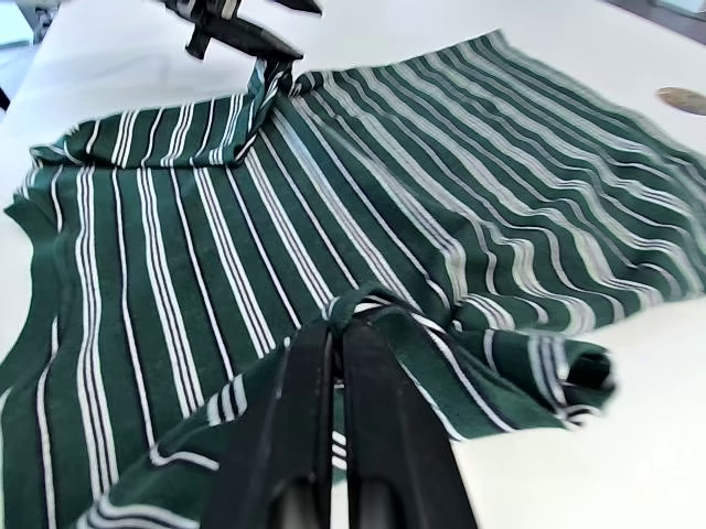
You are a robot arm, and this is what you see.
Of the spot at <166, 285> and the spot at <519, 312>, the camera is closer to the spot at <519, 312>.
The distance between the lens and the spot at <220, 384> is 0.157 metres.
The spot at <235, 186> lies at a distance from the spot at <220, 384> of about 0.147 metres.
